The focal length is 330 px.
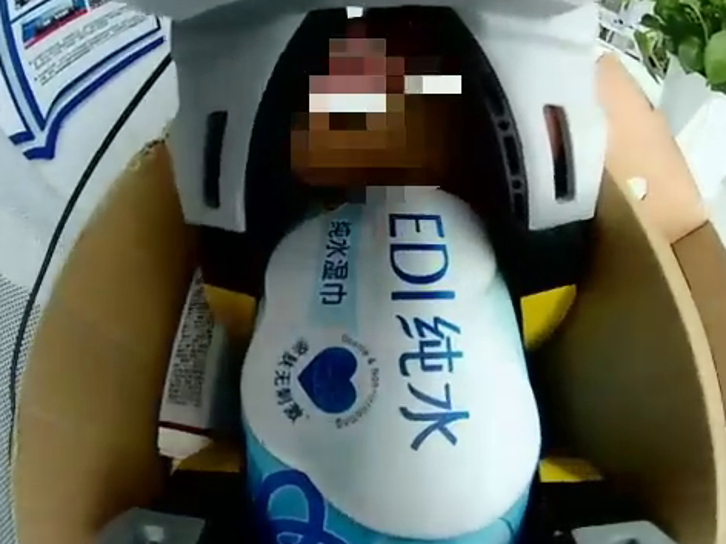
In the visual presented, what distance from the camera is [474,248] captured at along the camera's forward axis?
3.61 inches

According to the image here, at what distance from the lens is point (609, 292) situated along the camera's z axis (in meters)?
0.071

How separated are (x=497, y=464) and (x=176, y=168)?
10.9 cm

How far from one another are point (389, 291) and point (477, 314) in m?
0.024

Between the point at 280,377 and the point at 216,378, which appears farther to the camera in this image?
the point at 216,378

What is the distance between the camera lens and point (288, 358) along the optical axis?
77mm

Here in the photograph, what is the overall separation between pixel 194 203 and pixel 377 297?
0.058 m

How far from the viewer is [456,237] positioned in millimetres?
94

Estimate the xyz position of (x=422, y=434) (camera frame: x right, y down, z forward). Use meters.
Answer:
(0.012, 0.034, 0.062)

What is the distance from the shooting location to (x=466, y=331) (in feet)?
0.251

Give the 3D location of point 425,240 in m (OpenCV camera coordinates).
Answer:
(0.018, -0.009, 0.094)

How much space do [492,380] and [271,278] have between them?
0.066 meters

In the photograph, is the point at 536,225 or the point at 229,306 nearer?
the point at 536,225

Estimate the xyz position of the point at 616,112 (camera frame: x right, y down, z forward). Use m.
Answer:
(0.107, -0.074, 0.097)

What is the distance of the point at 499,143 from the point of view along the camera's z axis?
0.223ft

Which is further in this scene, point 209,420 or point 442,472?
point 209,420

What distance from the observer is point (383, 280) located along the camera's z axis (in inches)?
3.42

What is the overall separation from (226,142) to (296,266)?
0.041m

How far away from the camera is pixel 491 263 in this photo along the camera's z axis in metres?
0.089

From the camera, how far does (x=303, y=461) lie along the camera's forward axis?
0.207 feet

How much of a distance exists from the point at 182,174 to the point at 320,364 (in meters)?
0.063
